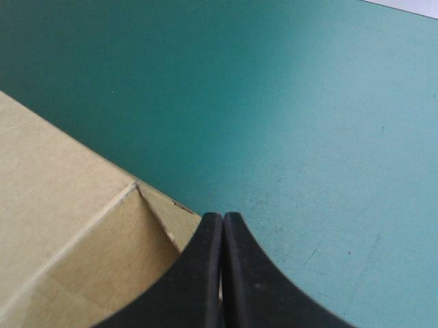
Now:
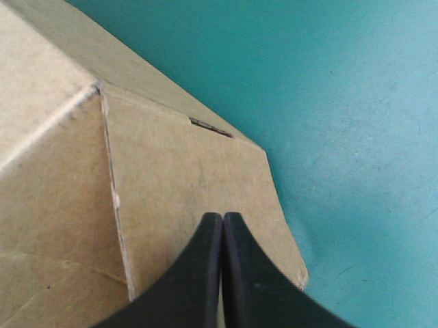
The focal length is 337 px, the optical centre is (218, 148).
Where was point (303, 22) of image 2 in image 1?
[226, 140]
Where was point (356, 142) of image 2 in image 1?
[263, 215]
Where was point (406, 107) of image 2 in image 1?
[290, 193]
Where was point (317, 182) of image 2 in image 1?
hidden
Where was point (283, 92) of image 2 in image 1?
[216, 183]
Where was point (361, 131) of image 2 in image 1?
[266, 208]
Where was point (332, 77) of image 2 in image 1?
[246, 174]
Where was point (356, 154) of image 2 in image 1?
[264, 223]
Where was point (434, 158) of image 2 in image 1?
[308, 223]
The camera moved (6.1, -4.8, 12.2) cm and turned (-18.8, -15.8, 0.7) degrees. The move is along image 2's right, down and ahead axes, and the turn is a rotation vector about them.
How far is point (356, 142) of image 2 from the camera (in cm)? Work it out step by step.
In image 1: (263, 215)
Lens distortion: small
With the camera's turn undone = (263, 215) rotated by (18.8, 15.8, -0.7) degrees = (364, 102)
Parallax in y = 102 - 142 = -40 px
Pixels from centre = 102 - 148 = -46 px
Depth = (focal length * move down - pixels from centre * move ahead) / parallax = (337 * (-4.8) - (-46) * 12.2) / (-40) = (-1617.6 - (-561.2)) / (-40) = -1056.4 / (-40) = 26.4 cm
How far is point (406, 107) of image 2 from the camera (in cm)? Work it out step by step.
In image 1: (290, 193)
Lens distortion: small
With the camera's turn undone = (290, 193) rotated by (18.8, 15.8, -0.7) degrees = (398, 78)
Parallax in y = 78 - 107 = -29 px
Pixels from centre = 78 - 148 = -70 px
Depth = (focal length * move down - pixels from centre * move ahead) / parallax = (337 * (-4.8) - (-70) * 12.2) / (-29) = (-1617.6 - (-854)) / (-29) = -763.6 / (-29) = 26.3 cm
